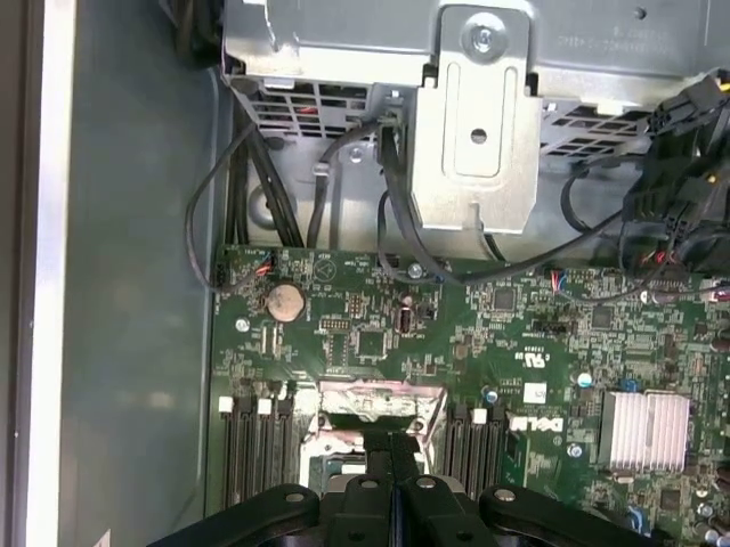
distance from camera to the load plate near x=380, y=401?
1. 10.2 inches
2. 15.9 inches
1
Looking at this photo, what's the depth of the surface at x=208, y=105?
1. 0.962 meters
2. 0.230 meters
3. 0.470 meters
2
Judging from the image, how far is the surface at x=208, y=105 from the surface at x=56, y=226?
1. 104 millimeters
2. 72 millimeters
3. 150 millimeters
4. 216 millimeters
3
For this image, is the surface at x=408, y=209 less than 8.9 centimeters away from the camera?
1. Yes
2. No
2
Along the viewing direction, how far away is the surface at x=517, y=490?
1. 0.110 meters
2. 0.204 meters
1
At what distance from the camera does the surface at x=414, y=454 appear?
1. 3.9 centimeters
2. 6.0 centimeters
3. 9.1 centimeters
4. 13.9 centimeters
4
